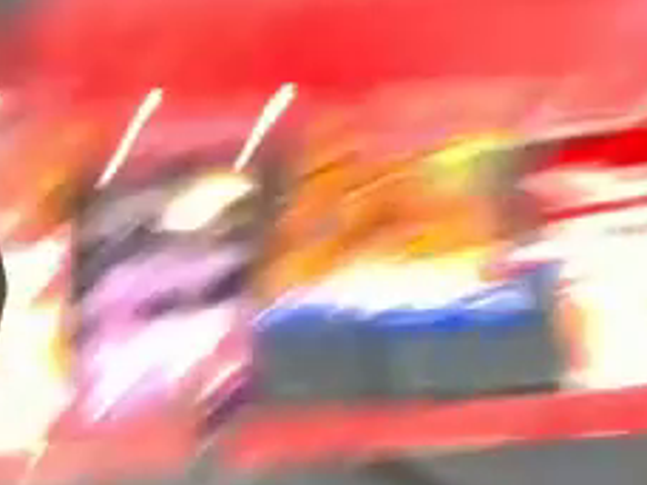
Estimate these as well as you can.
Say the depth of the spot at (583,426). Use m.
It's about 0.591 meters away.
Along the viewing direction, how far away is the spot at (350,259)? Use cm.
I'd estimate 58.1 centimeters.
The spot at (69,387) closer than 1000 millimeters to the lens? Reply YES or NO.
YES
